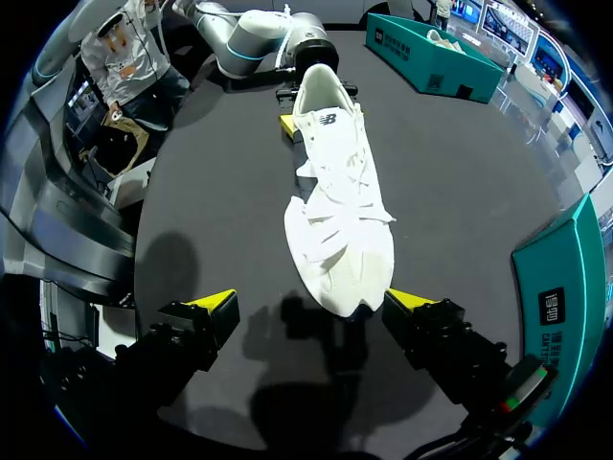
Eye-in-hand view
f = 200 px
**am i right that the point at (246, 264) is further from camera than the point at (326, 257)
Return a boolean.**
True

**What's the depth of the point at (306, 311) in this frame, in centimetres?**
20.9 cm.

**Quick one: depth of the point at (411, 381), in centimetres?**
16.1 cm.

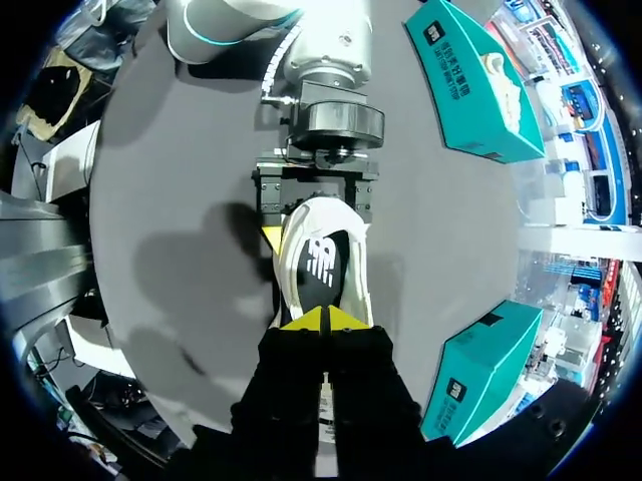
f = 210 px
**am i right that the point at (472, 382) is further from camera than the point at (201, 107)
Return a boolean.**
True

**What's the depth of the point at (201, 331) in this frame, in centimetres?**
22.9 cm.

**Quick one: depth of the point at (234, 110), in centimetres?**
23.2 cm.

